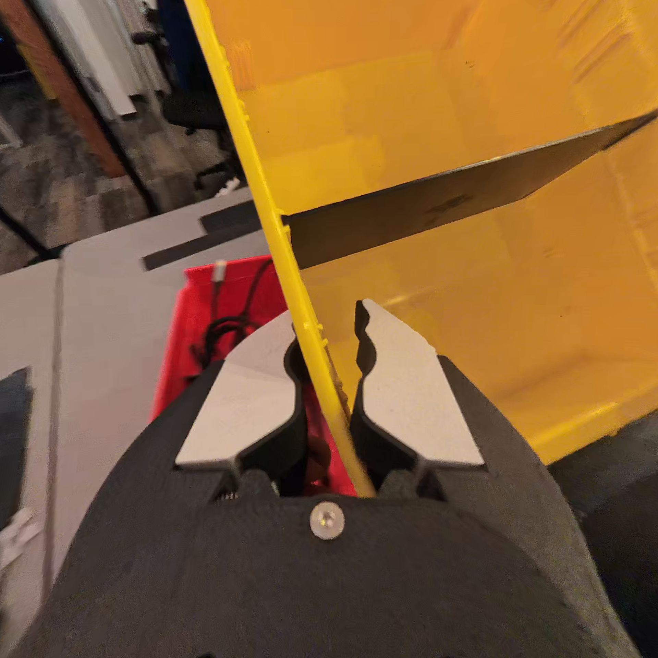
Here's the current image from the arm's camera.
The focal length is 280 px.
The camera sees point <531, 359> at a depth of 19.6 centimeters.
Going straight from point <17, 7> to point <509, 107> covers 276.9 centimeters.
Between point <17, 7> and point <496, 213>, the one lying at greater depth is point <17, 7>.
From the camera's viewpoint, the farther of point <509, 107> and point <27, 117> is point <27, 117>.
The range from the camera to point <293, 455> is 7.4 centimeters.
Point <82, 10> sits 238.7 centimeters from the camera.
Measured point to point, point <27, 117> and point <496, 213> are 527.5 centimeters apart.
